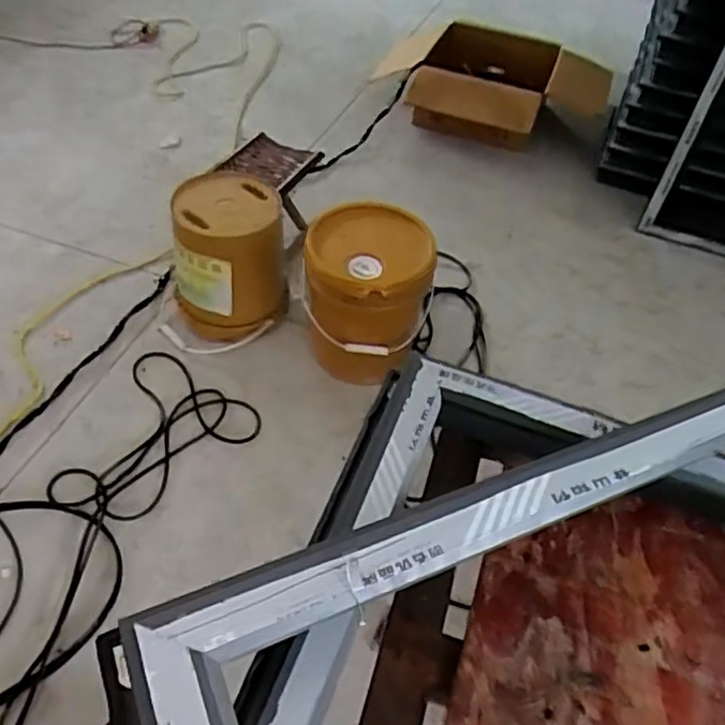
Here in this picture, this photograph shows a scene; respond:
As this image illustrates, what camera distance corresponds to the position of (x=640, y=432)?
1.733ft

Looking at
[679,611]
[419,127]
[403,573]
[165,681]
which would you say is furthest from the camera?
[419,127]

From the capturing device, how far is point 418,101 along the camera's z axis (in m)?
2.360

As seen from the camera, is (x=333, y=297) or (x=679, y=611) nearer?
(x=679, y=611)

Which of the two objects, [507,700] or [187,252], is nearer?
[507,700]

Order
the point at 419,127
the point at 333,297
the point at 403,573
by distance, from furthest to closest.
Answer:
the point at 419,127
the point at 333,297
the point at 403,573

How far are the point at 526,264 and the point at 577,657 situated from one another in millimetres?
1656

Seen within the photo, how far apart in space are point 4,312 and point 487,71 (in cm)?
198.5

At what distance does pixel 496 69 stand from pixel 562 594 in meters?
2.485

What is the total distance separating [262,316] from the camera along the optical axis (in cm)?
171.9

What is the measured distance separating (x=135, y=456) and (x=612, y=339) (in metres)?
1.394

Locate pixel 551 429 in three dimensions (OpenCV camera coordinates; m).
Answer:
(0.188, 0.067, 0.647)

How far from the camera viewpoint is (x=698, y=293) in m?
2.154

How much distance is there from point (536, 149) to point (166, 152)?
4.464ft

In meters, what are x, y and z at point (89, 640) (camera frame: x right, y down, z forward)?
(-0.526, 0.536, 1.251)

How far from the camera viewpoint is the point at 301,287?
1833mm

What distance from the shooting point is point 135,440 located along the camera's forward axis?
4.989 ft

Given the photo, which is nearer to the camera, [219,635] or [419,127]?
[219,635]

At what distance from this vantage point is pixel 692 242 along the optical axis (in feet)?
6.970

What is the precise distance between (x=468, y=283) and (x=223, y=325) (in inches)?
29.50

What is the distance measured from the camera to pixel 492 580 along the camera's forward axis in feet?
1.946

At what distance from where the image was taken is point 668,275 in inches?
74.92

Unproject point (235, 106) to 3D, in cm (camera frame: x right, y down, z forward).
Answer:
(-47.6, -95.9, 243.6)
